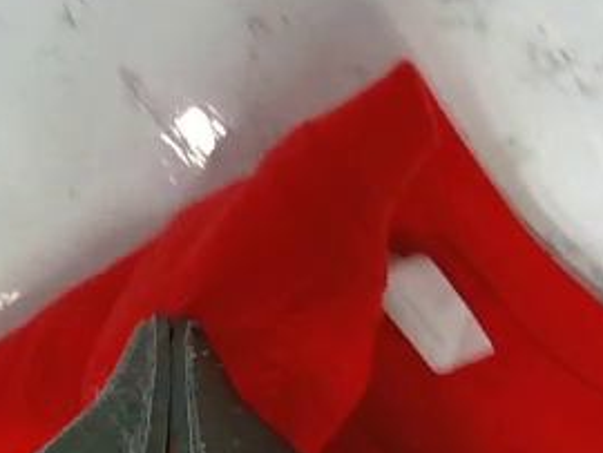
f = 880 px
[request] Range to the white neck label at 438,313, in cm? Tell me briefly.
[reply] The camera sees the white neck label at 438,313 at a depth of 20.1 cm.
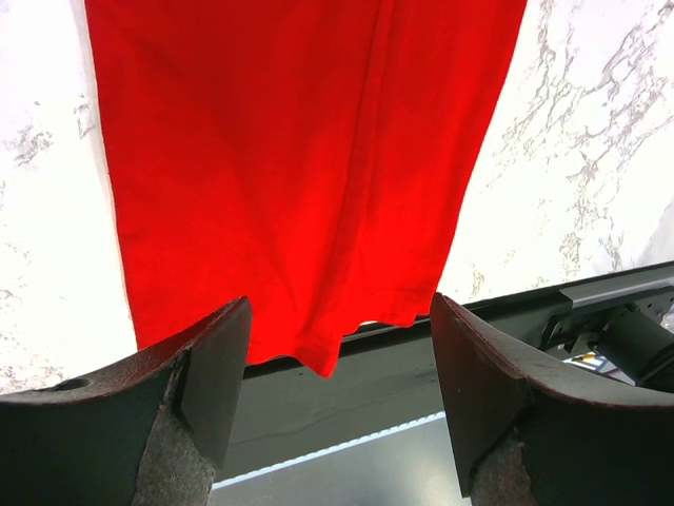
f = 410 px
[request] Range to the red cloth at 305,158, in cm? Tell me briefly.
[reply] The camera sees the red cloth at 305,158 at a depth of 22.1 cm.
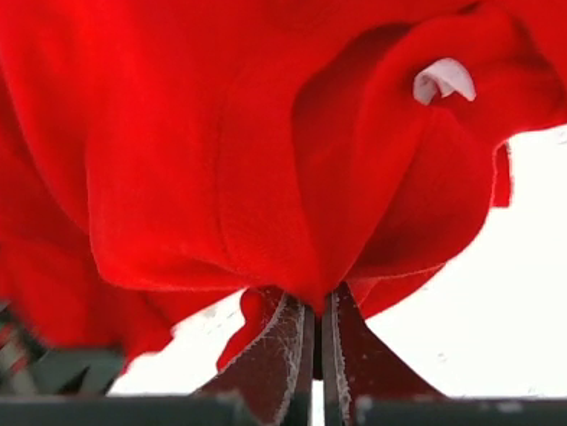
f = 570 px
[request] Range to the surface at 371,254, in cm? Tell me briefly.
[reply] The camera sees the surface at 371,254 at a depth of 15.8 cm.
